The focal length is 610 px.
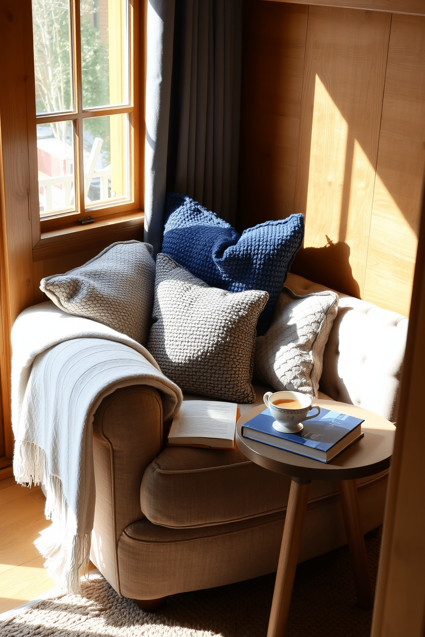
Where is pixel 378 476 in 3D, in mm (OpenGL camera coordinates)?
(498, -475, -1839)

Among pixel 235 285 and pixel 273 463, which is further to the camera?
pixel 235 285

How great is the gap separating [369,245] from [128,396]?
1.15m

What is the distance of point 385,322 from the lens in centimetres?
196

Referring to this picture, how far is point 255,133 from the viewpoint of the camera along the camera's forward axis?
2.61 meters

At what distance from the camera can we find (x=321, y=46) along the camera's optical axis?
2254 millimetres

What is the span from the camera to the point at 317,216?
2408 millimetres

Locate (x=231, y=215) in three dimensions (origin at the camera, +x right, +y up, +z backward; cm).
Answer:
(8, 46, -271)

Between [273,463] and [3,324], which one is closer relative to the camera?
[273,463]

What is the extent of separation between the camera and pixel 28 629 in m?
1.64

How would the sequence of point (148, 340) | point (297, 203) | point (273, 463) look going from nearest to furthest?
point (273, 463) < point (148, 340) < point (297, 203)

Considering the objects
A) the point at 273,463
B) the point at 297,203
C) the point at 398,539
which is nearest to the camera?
the point at 398,539

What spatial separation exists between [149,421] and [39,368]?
0.39 m

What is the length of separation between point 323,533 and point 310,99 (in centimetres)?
156

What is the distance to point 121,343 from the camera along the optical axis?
1787mm

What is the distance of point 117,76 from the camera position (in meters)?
2.36

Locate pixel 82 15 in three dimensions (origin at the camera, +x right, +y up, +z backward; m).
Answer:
(-0.46, 1.07, -2.16)

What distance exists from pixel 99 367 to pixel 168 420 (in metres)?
0.28

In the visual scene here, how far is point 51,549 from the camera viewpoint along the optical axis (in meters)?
1.66

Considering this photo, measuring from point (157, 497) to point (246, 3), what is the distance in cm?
201

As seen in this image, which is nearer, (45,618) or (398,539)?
(398,539)

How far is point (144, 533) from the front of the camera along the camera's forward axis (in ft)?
5.27

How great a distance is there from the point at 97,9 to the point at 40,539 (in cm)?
180
